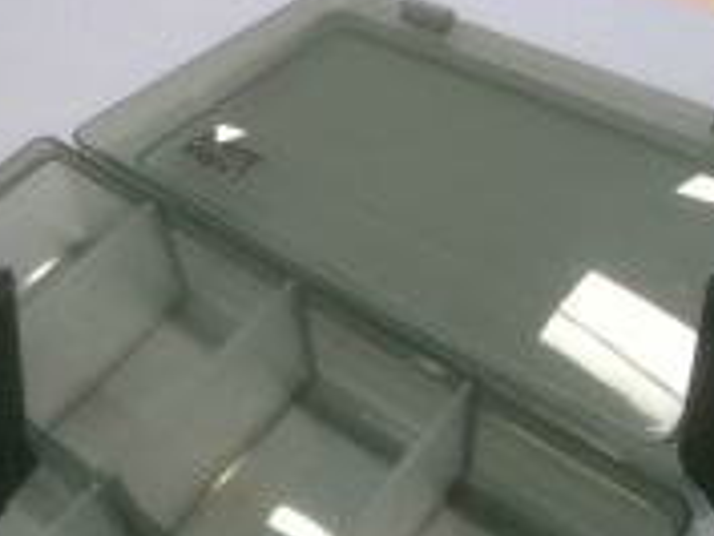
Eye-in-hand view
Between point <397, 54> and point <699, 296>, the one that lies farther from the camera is point <397, 54>.
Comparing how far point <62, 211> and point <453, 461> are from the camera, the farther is point <62, 211>.
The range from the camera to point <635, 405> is 229 mm.
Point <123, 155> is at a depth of 293 mm.
